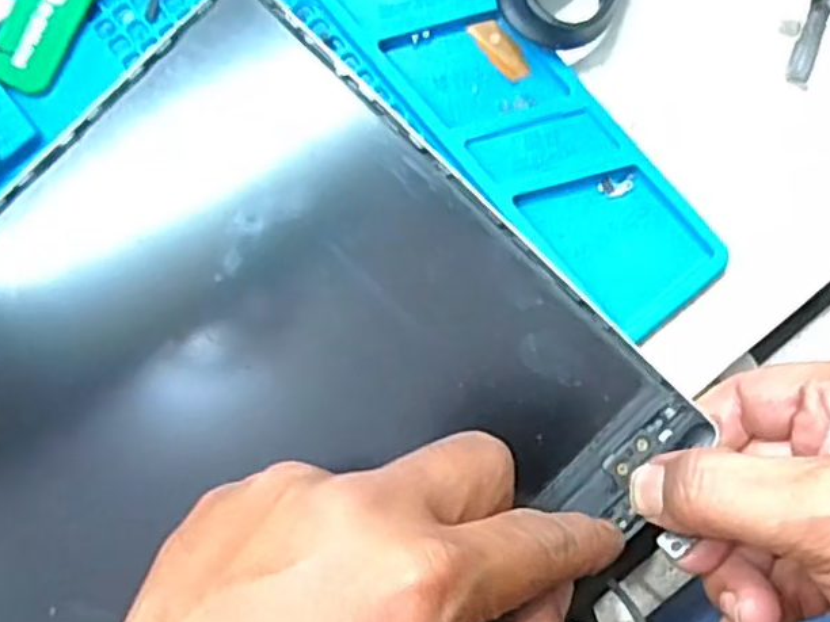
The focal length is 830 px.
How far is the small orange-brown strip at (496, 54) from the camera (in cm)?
28.7
